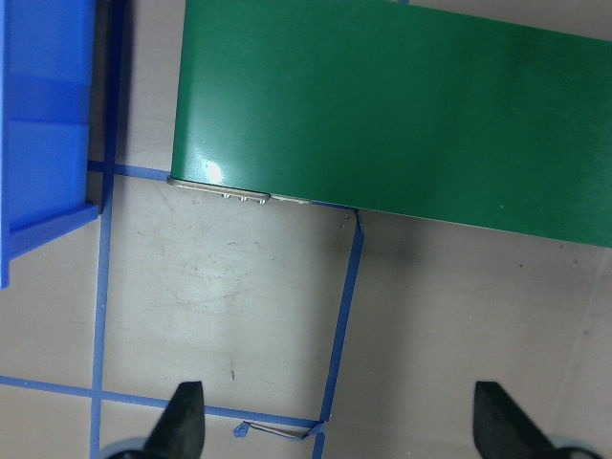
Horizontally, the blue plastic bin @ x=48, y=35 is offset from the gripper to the left.
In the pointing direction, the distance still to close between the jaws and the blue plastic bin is 17.2 centimeters.
